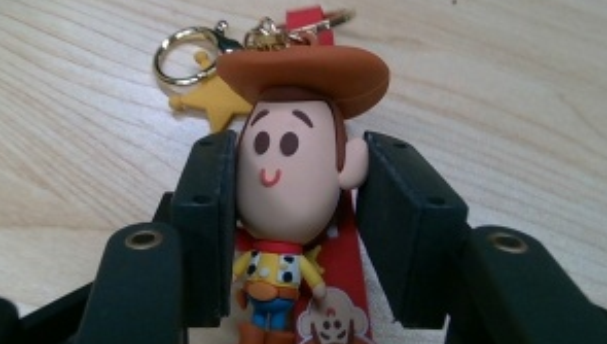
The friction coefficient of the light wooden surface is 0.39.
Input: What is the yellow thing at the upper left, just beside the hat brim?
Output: A star-shaped charm
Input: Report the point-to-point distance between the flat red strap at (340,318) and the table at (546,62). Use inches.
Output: About 4.5 in.
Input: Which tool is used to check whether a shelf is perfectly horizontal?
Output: A spirit level
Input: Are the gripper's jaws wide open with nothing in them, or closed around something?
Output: They are closed around the head of a figure.
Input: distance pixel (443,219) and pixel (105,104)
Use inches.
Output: About 4.0 in.
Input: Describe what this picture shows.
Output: A gripper with two dark jaws holds a cowboy figure keychain by its head above a light wooden surface.
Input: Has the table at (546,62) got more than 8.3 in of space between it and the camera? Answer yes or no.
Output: No.
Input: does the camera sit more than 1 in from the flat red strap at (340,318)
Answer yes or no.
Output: Yes.
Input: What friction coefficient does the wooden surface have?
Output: The wooden surface has a friction coefficient of 0.39.
